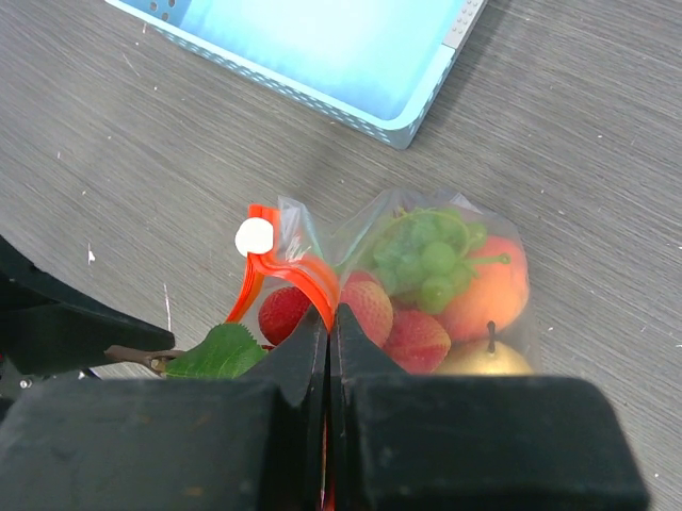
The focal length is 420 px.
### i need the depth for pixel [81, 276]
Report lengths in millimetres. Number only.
445

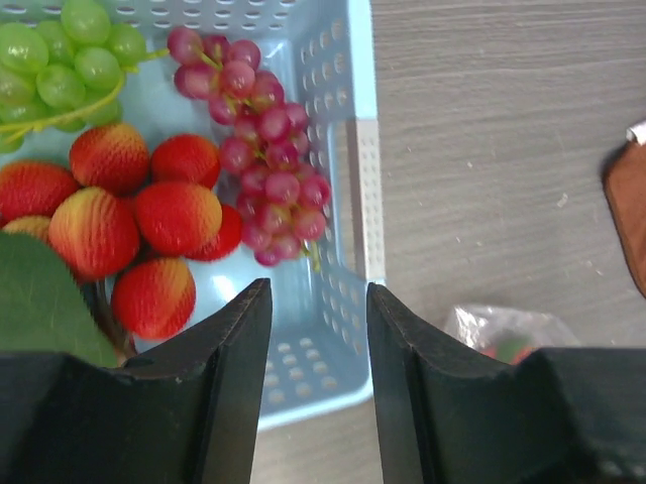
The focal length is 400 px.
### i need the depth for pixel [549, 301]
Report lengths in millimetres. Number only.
355

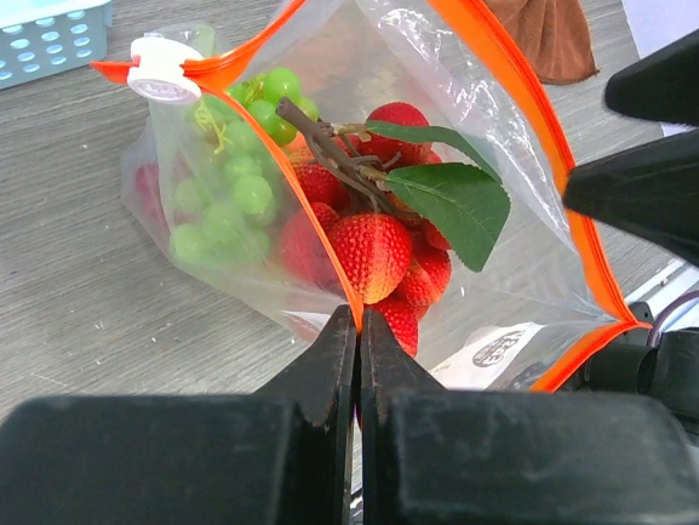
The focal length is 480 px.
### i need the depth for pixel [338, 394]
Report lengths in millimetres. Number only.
82

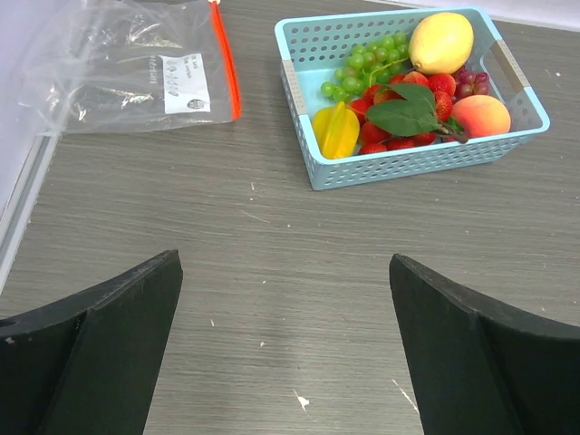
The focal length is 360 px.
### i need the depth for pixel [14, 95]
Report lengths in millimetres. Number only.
411

